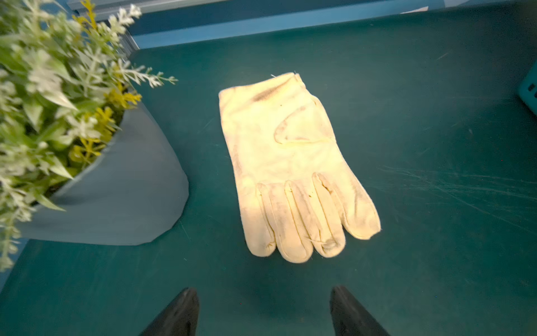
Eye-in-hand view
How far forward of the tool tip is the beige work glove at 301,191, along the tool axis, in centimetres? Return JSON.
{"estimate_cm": 10.8}

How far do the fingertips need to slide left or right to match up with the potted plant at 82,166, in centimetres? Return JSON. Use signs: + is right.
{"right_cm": -11.0}

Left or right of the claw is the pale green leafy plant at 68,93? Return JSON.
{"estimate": "left"}

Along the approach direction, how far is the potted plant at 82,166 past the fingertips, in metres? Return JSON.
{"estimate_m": 0.039}

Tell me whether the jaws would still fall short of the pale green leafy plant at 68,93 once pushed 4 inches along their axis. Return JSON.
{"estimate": false}

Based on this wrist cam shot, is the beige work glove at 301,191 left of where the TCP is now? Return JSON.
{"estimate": false}

